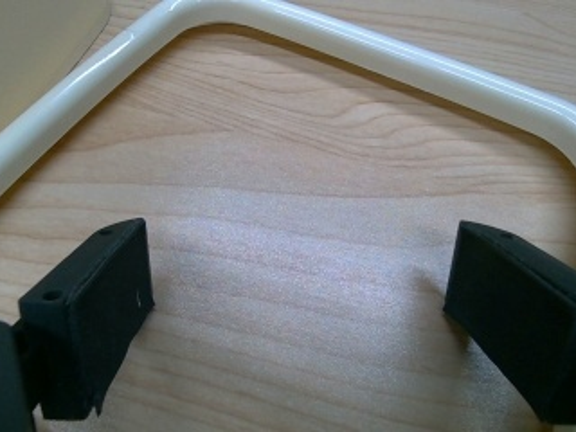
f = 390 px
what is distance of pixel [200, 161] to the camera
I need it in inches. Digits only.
4.8
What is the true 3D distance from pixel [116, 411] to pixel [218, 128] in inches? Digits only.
3.4
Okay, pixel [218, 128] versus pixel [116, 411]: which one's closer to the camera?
pixel [116, 411]
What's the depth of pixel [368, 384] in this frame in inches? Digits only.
3.7
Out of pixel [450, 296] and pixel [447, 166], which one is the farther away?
pixel [447, 166]
